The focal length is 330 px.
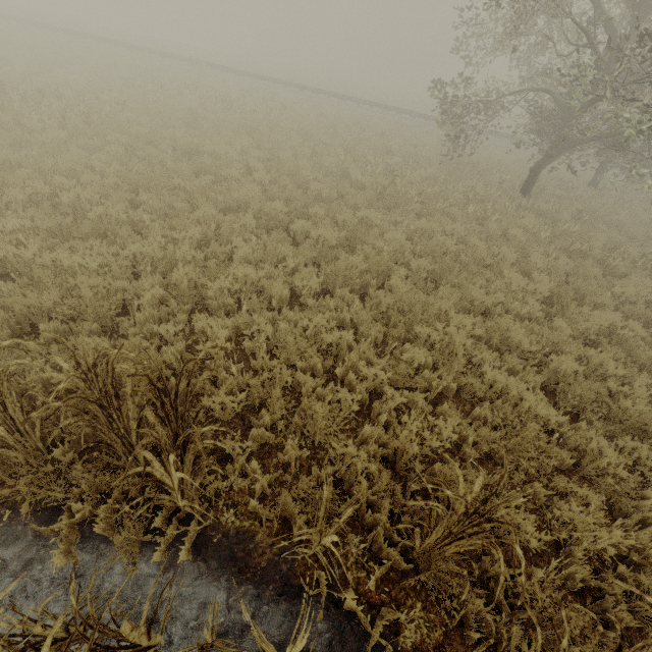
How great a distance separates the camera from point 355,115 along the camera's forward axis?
2080 centimetres

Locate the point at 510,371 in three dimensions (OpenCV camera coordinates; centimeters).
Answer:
(328, 80, 578)

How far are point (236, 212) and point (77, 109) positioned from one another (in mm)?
8522

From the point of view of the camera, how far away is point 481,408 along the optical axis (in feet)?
15.6

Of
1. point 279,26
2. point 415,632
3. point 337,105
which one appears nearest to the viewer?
point 415,632

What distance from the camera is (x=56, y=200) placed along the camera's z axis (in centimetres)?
705

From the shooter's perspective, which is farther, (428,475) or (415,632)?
(428,475)

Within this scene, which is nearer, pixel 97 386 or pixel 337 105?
pixel 97 386

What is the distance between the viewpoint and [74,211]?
698 centimetres

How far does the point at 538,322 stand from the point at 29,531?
858 cm

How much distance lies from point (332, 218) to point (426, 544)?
797cm

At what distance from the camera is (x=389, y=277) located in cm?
763

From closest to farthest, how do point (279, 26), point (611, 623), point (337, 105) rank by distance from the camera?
point (611, 623) < point (337, 105) < point (279, 26)

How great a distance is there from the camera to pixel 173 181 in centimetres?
837

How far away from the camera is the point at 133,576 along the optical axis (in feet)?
9.85

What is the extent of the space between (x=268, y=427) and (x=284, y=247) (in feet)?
13.9

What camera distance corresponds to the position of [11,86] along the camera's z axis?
11.5 metres

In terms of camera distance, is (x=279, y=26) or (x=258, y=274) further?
(x=279, y=26)

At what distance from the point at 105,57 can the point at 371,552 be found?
32.4 meters

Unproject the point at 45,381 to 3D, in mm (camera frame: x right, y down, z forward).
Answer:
(-3397, 672, 3945)
